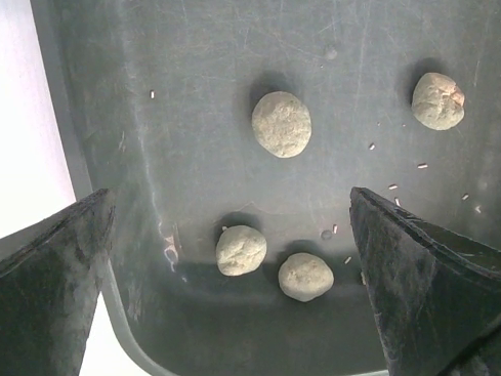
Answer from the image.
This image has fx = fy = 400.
Question: Moving forward 20 cm along where it's aimed, does the hand stay short of the grey tray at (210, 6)?
Answer: no

Question: lateral delta fingertips to the grey tray
(in centimeters)
Answer: Approximately 1.1 cm left.

